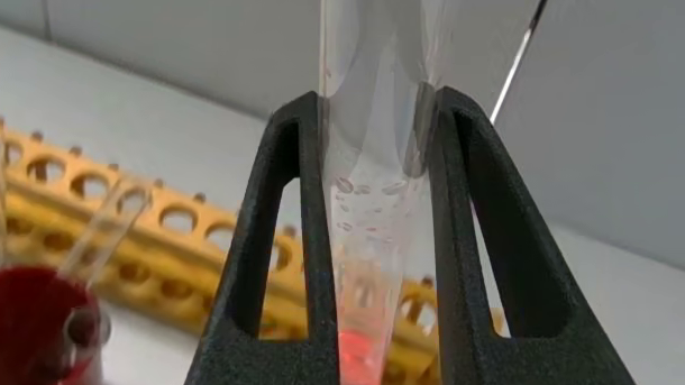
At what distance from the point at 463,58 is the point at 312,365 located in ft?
1.523

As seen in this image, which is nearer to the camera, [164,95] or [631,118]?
[631,118]

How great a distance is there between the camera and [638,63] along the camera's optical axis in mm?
492

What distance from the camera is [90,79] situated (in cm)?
62.9

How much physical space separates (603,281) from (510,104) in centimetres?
15.6

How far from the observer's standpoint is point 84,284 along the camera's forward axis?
1.250ft

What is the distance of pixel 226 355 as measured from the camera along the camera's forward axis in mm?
94

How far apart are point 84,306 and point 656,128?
39.7cm

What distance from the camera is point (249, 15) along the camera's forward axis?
568 millimetres

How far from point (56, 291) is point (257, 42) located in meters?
0.277

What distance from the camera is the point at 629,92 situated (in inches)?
20.04

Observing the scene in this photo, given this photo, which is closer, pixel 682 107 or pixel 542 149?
pixel 682 107

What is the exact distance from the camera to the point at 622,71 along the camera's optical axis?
0.500 metres

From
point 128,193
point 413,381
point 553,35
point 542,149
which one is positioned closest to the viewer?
point 128,193

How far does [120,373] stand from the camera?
44.8 centimetres

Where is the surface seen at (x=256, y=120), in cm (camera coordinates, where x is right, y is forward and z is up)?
(-7.5, 63.1, 6.3)

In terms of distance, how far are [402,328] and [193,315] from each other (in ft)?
0.469

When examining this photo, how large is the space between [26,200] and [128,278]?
0.096m

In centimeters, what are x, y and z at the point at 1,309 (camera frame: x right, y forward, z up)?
(-17.9, 38.0, -6.1)

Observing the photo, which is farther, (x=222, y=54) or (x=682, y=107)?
(x=222, y=54)

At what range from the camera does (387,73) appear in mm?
119

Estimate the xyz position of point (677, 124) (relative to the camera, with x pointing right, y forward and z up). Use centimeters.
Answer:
(23.2, 51.4, 4.8)

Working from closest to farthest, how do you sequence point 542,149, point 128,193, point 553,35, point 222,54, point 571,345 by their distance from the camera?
point 571,345 < point 128,193 < point 553,35 < point 542,149 < point 222,54
